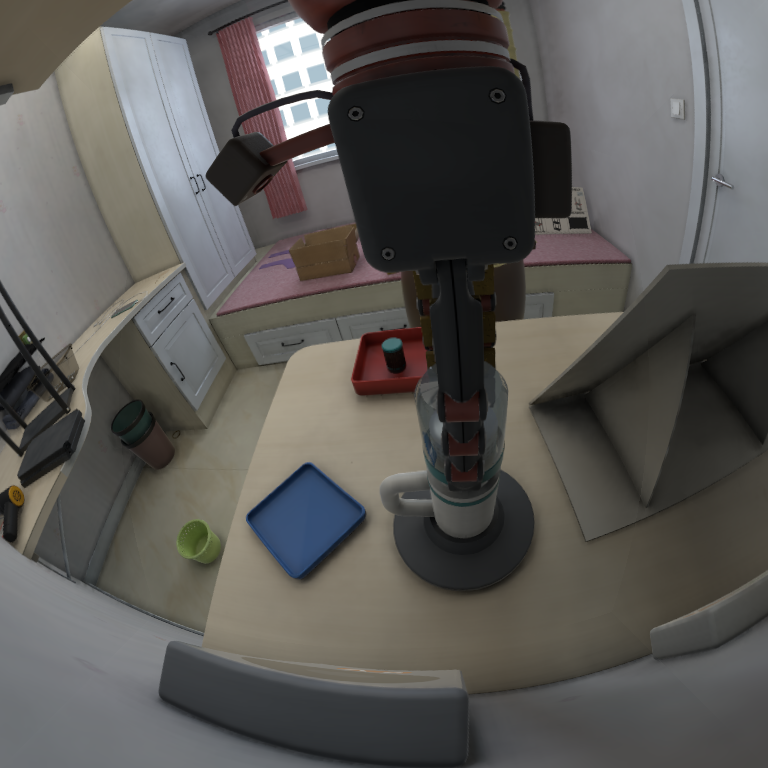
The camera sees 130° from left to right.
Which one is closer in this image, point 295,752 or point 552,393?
point 295,752

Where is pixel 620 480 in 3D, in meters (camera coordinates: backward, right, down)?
(-0.300, 0.263, 0.107)

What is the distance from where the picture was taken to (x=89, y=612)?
19.7cm

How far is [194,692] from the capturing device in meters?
0.068

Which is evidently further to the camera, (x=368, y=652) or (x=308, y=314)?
(x=308, y=314)

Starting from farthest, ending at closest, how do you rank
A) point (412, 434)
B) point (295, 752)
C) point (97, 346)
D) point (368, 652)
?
1. point (97, 346)
2. point (412, 434)
3. point (368, 652)
4. point (295, 752)

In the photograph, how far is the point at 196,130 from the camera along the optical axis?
148.0cm

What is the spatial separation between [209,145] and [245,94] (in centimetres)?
55.0

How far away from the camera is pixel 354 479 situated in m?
0.386

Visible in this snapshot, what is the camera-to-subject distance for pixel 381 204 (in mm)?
80

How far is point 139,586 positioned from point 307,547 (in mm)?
1408

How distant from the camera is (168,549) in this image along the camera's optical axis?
1.155 metres

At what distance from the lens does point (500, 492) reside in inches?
12.46

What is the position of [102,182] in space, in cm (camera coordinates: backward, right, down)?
(-113.3, -152.0, -108.8)

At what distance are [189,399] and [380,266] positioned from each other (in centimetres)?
175.4

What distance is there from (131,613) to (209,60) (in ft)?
10.744

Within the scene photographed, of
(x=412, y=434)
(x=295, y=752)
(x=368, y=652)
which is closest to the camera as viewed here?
(x=295, y=752)

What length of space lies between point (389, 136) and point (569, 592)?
351 millimetres

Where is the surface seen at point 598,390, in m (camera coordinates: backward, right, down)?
(-0.356, 0.263, 0.008)

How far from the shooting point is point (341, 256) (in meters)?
1.651

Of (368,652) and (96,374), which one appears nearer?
(368,652)

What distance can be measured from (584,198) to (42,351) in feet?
8.784

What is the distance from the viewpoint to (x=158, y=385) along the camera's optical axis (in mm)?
1465
